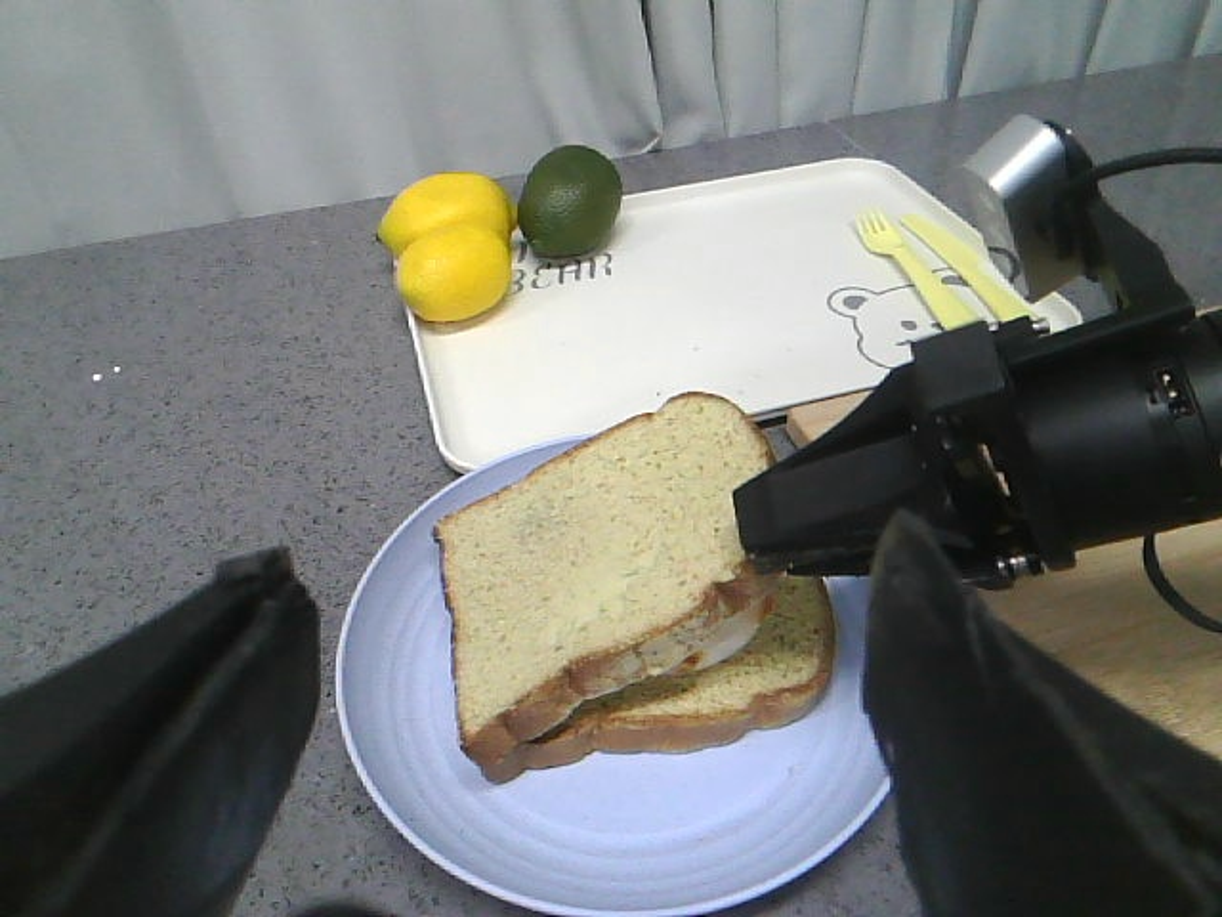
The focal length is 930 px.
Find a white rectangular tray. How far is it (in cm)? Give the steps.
Pixel: (736, 287)
Endpoints: (419, 356), (896, 270)
Size in pixels = √((896 - 419)² + (356 - 270)²) = 485 px
Real size ≈ 31.0 cm
Depth = focal length · real size / size in pixels = 930 · 31.0 / 485 = 59.4 cm
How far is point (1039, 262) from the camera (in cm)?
28.8
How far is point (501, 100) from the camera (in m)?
0.721
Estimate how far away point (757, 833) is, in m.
0.325
